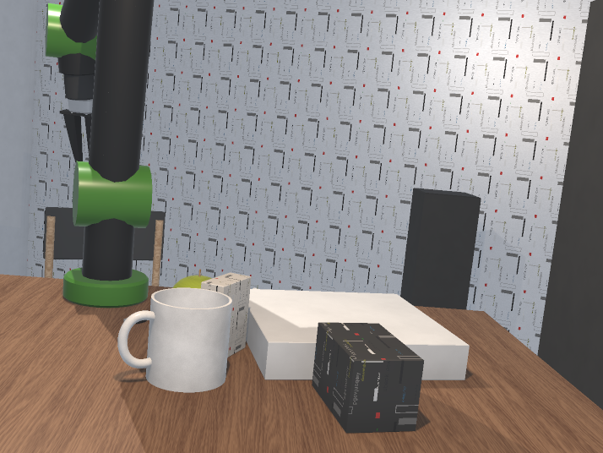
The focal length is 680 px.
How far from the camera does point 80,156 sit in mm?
1363

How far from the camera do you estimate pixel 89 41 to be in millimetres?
1247

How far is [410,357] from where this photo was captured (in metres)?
0.680

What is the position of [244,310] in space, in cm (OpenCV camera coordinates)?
(-7.2, 10.6, 86.7)

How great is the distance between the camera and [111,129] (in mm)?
968

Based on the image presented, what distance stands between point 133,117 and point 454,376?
56.3cm

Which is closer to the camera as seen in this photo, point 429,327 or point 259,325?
point 259,325

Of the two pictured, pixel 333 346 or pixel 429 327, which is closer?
pixel 333 346

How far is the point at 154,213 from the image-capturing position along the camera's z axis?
99.63 inches

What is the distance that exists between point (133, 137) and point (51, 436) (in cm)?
49.6

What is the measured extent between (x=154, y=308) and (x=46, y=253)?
1831 mm

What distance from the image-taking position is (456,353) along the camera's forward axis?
0.836m

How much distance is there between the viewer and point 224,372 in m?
0.758

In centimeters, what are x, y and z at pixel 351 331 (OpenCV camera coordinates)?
(5.5, 11.4, 74.5)

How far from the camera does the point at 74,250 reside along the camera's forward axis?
2446mm

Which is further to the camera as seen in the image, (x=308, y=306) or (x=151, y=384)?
(x=308, y=306)

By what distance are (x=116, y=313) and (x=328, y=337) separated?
383 mm
